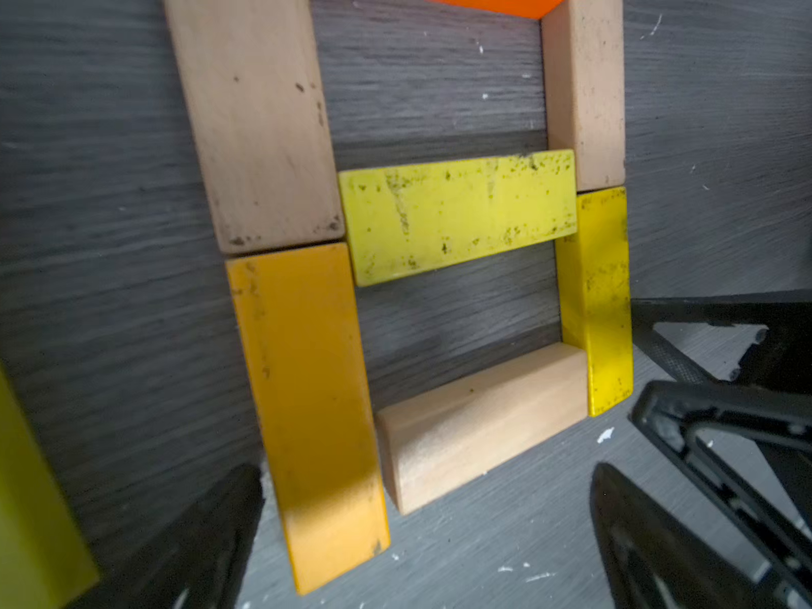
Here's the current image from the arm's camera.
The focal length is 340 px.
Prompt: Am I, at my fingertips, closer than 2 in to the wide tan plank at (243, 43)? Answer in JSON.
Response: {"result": false}

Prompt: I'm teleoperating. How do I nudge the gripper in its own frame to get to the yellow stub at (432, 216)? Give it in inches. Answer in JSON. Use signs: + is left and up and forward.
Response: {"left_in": -0.2, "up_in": 2.4, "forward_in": 1.6}

